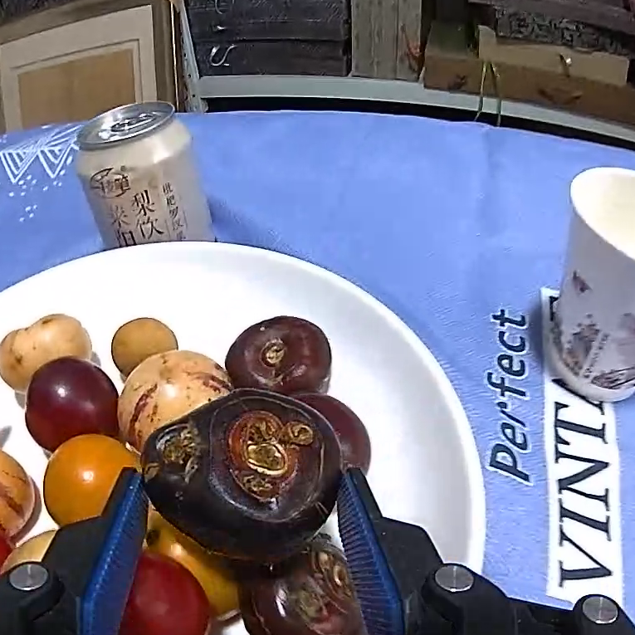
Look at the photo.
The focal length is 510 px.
Q1. In the image, should the dark brown chestnut-like fruit @ (242, 476) move up or down to reach the white printed cup?
A1. up

Q2. To get the white printed cup over to the dark brown chestnut-like fruit @ (242, 476), would it have to go right or left in the image?
A2. left

Q3. Is the dark brown chestnut-like fruit @ (242, 476) too wide to grasp if the fingers open to 9 cm?
A3. no

